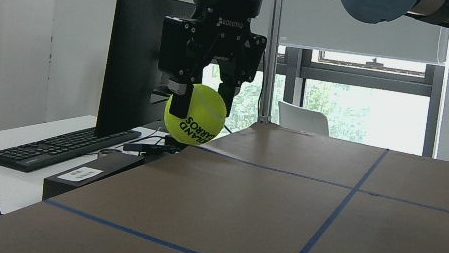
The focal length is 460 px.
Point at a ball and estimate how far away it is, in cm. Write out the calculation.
Pixel: (202, 125)
Endpoints: (167, 130), (223, 101)
Size in the image = sqrt((223 - 167)^2 + (130 - 101)^2) = 63 px
Actual size ≈ 7.0 cm
Distance from the camera = focal length * actual size / size in the image = 460 * 7.0 / 63 = 51.1 cm
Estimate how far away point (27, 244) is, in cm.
58.7
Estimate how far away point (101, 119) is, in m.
0.975
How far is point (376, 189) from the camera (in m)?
0.953
